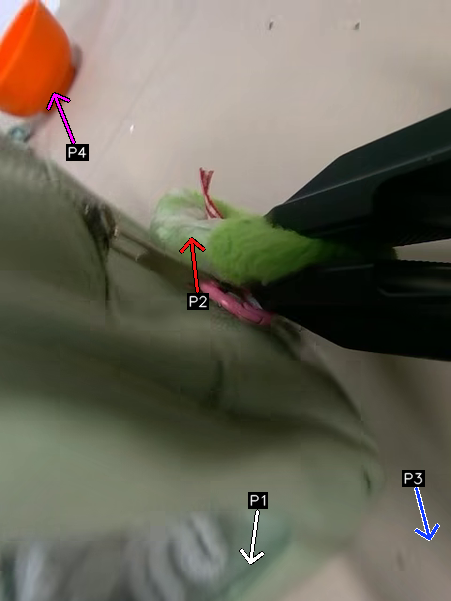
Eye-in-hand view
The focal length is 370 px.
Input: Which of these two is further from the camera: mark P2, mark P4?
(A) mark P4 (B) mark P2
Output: A
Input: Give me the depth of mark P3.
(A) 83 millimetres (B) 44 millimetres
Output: A
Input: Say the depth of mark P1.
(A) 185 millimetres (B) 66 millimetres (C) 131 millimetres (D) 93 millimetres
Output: D
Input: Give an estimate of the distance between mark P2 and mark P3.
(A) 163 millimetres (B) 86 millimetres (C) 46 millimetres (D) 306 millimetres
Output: B
